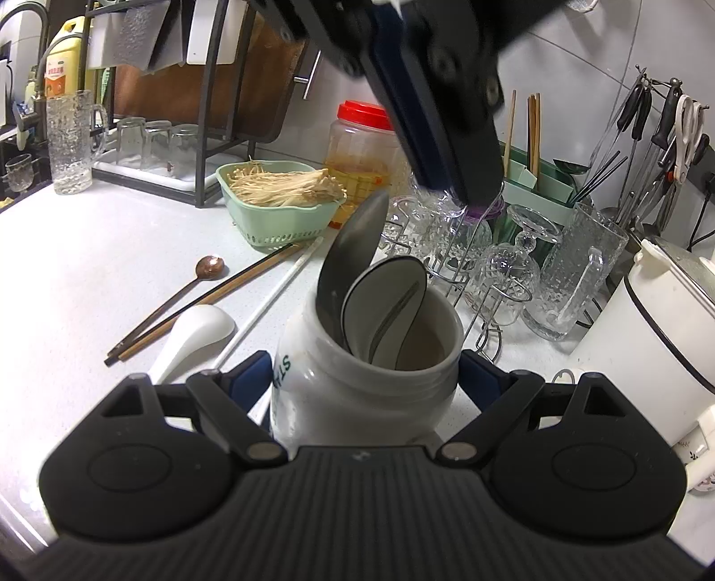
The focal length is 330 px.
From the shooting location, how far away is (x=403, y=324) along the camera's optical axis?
13.4cm

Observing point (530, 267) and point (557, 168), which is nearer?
point (530, 267)

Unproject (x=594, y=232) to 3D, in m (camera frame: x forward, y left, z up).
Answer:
(0.279, -0.241, 0.046)

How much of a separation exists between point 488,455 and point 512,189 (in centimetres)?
36.2

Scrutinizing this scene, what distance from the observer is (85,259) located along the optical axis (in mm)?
265

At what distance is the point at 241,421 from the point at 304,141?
1.674 feet

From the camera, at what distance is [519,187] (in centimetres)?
35.0

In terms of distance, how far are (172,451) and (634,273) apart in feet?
1.07

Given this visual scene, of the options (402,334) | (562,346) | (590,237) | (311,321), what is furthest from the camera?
(562,346)

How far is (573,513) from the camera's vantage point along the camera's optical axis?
0.03 m

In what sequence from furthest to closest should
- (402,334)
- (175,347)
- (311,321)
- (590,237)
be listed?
(590,237) → (175,347) → (402,334) → (311,321)

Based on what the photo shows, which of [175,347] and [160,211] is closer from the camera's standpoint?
[175,347]

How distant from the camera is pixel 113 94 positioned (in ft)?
1.30

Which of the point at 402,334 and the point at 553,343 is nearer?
the point at 402,334

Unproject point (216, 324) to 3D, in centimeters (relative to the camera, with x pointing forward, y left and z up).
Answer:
(23.8, 11.4, -3.8)

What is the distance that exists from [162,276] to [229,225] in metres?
0.12

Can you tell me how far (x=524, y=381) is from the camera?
8.4 centimetres

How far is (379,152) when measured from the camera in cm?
40.0

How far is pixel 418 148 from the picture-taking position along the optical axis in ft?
0.31

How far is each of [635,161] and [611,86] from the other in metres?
0.12

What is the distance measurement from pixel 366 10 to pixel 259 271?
288mm

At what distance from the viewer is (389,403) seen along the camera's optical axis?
0.337ft

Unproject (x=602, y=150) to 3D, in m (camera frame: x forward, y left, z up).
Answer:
(0.378, -0.368, 0.192)
